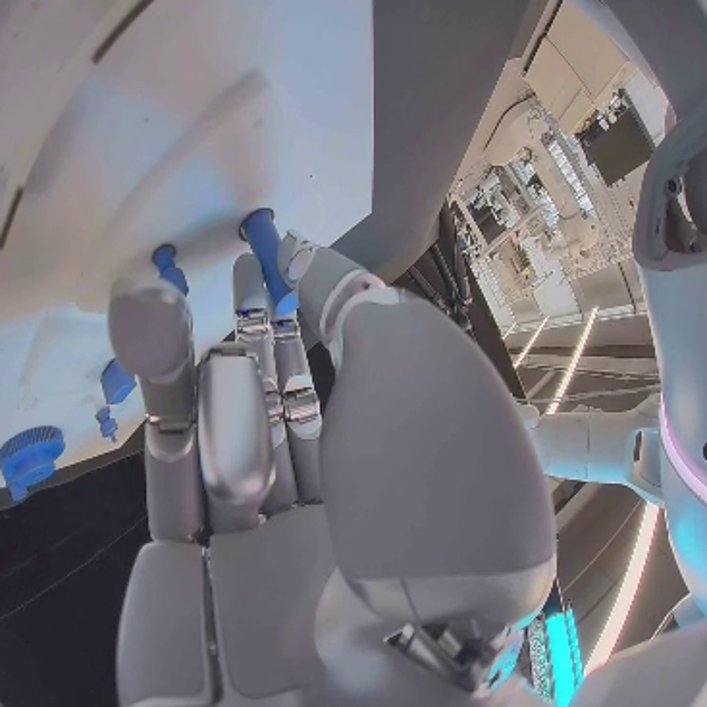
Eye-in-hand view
Input: Estimate the camera's range to point (409, 270). Use cm.
Output: 65.0 cm
Input: Estimate the camera's range to point (490, 338). Use cm.
Output: 134.2 cm
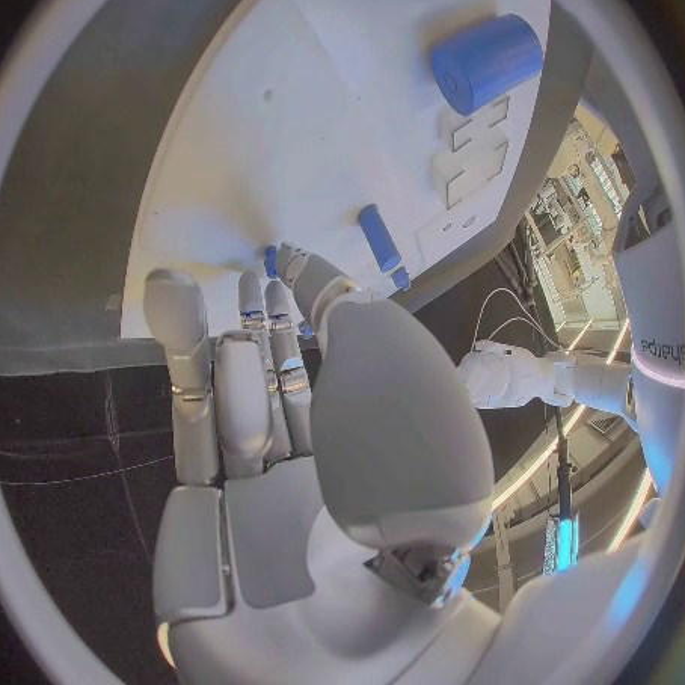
Input: Estimate the camera's range to point (383, 264). Use cm.
Output: 12.6 cm
Input: Estimate the camera's range to point (441, 151). Use cm.
Output: 12.0 cm
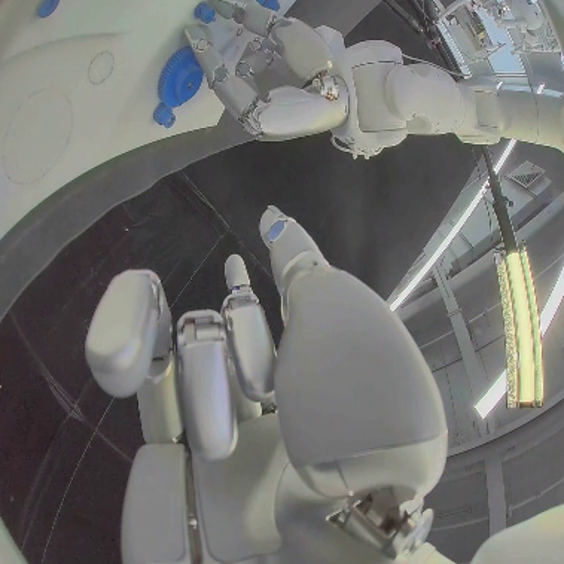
Input: Estimate the camera's range to point (256, 264). Use cm.
Output: 110.2 cm
Input: Estimate the camera's range to point (377, 259). Use cm.
Output: 106.5 cm
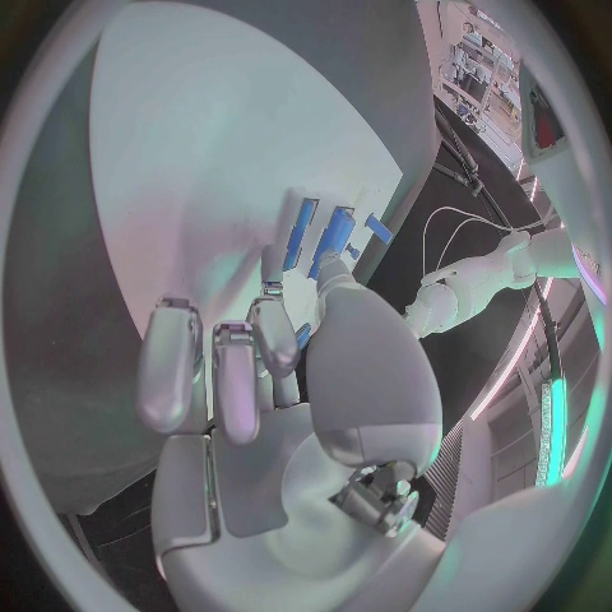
Input: Estimate the camera's range to point (325, 170). Use cm.
Output: 12.2 cm
Input: Estimate the camera's range to point (300, 277). Use cm.
Output: 20.7 cm
